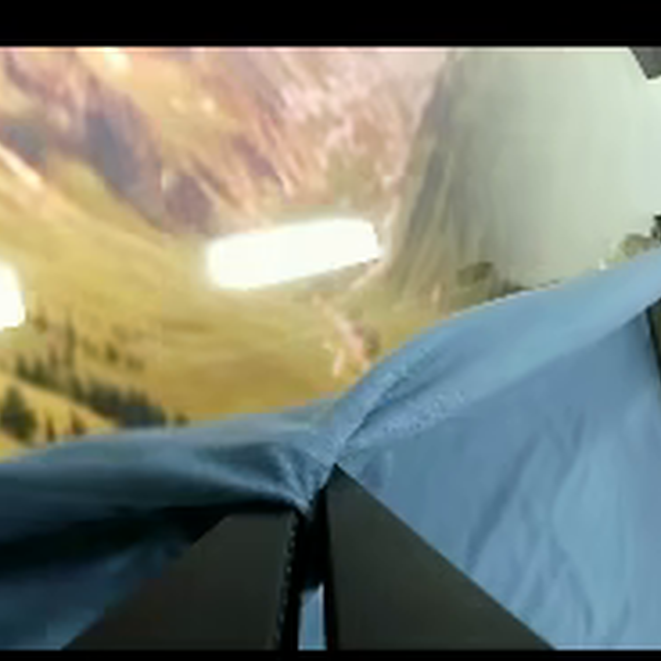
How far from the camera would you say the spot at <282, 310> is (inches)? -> 15.5 inches
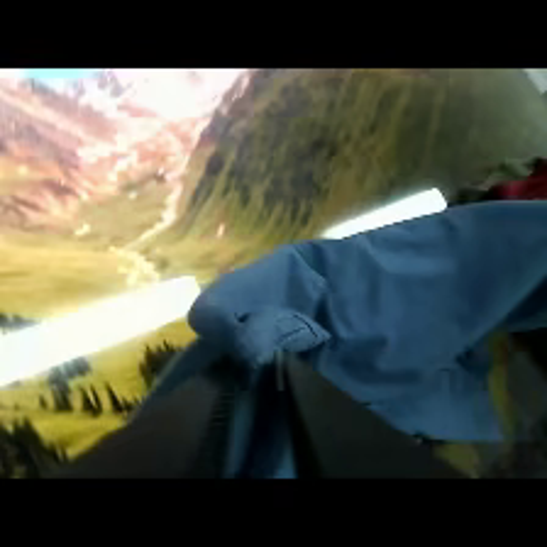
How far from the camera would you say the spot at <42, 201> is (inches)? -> 20.0 inches
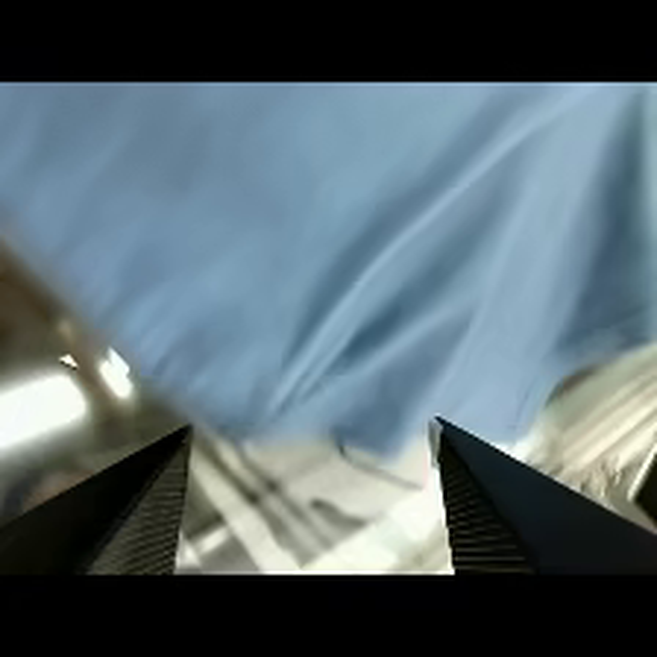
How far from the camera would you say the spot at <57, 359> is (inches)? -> 6.9 inches
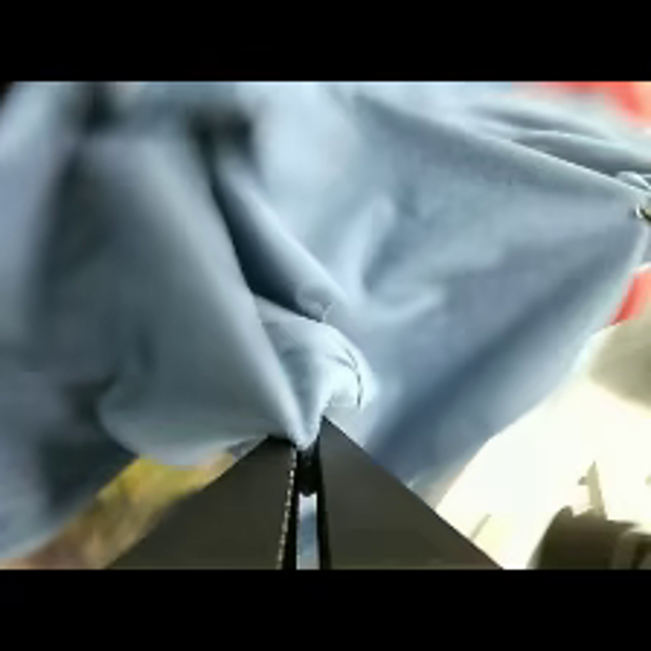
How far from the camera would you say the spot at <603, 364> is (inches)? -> 30.3 inches
